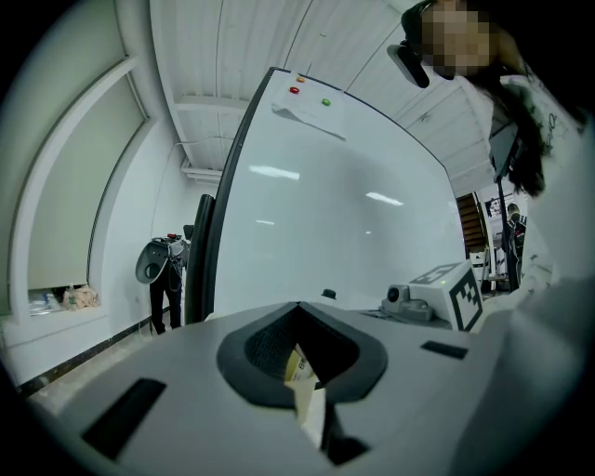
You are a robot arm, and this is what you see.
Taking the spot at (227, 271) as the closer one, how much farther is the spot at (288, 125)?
7.4 cm.
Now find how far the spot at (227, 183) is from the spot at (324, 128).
26.2 cm.
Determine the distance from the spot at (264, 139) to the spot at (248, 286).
25.8 cm.
